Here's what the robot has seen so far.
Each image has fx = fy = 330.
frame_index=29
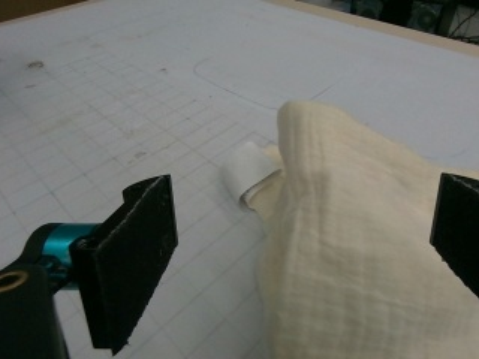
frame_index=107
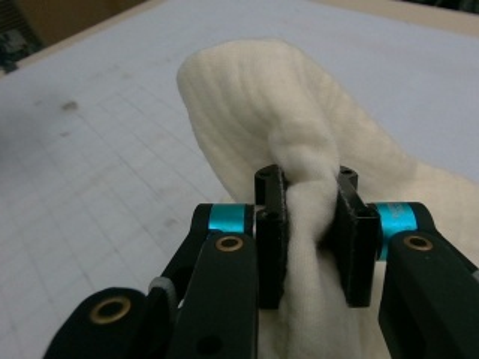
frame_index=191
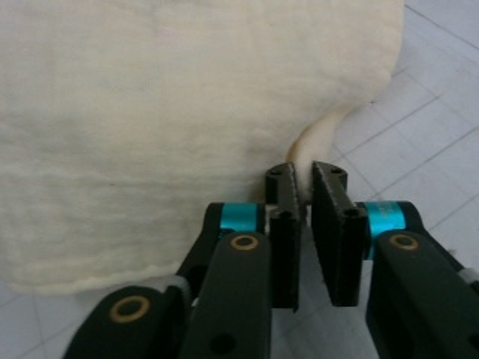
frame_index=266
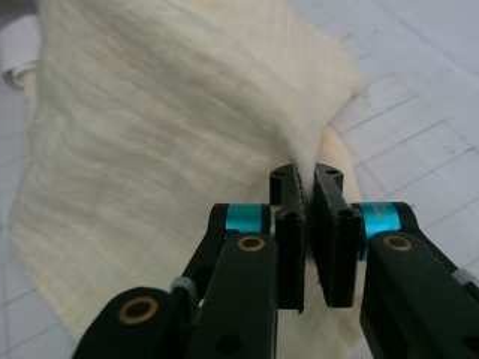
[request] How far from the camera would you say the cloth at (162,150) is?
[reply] 6.3 inches
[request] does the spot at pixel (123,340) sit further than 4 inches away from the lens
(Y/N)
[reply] N
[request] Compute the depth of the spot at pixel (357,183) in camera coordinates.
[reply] 5.6 inches
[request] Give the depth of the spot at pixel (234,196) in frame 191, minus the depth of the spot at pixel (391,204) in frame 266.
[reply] 0.9 inches
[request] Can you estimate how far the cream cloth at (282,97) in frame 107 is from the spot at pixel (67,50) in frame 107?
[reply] 20.2 inches
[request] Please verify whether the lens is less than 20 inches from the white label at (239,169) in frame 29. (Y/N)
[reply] Y
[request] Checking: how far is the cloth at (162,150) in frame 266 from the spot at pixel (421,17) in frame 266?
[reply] 6.8 inches
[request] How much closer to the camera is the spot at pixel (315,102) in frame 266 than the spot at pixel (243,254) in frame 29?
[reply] 1.0 inches
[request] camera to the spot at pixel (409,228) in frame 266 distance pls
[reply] 2.9 inches
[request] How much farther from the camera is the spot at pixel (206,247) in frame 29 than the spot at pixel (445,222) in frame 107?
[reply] 2.0 inches
